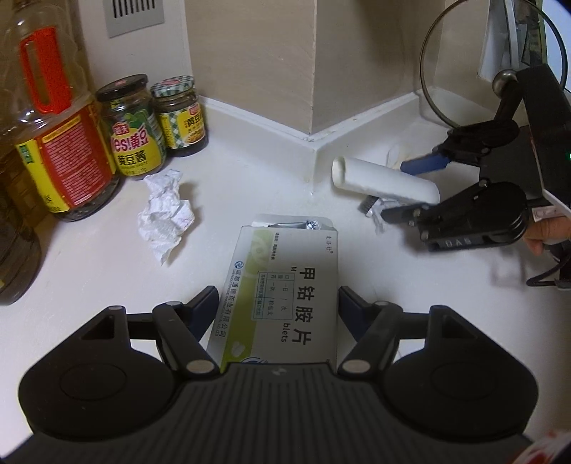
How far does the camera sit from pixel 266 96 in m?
0.261

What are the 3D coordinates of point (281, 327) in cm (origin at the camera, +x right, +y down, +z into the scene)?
(0.2, 5.5, 13.7)

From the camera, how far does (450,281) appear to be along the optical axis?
0.199 m

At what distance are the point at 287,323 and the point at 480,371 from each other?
0.343ft

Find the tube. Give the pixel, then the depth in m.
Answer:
(385, 178), 0.237 m

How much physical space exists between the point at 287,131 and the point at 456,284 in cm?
22.2

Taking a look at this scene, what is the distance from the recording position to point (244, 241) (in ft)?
0.593

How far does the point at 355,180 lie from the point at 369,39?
0.549 ft

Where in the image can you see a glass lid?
[493, 71]

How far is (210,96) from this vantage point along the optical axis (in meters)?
0.333

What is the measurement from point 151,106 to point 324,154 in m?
0.213

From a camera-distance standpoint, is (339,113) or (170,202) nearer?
(170,202)

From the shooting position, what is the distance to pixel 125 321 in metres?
0.079

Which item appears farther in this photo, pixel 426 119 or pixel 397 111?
pixel 426 119

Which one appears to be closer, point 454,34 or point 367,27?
point 367,27

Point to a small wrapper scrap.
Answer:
(378,210)

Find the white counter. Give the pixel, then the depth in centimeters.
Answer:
[89, 278], 20.3 centimeters

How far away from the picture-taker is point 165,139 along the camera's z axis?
0.320 m

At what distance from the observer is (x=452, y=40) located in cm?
38.1

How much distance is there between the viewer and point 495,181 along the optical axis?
0.148 metres

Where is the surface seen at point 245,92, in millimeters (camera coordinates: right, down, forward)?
(-39, -156, 280)
